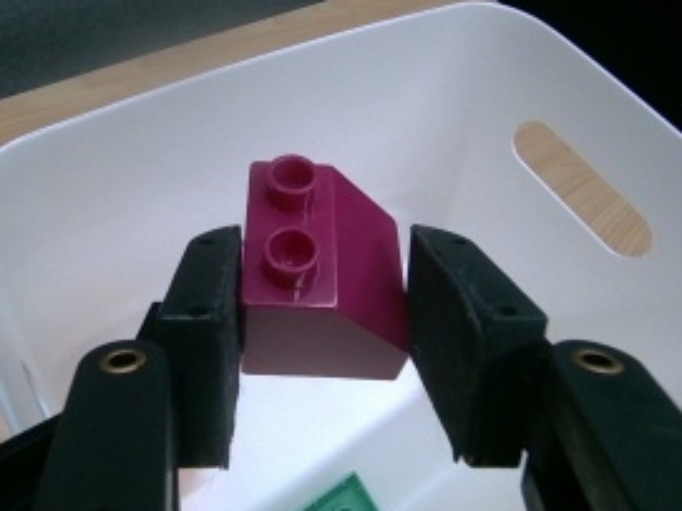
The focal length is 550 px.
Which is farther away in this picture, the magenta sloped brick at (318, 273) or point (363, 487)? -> Point (363, 487)
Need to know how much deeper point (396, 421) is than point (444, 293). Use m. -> About 0.204 metres
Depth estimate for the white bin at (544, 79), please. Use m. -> About 0.269 metres
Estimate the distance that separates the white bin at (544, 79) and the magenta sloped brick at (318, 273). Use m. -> About 0.218 metres
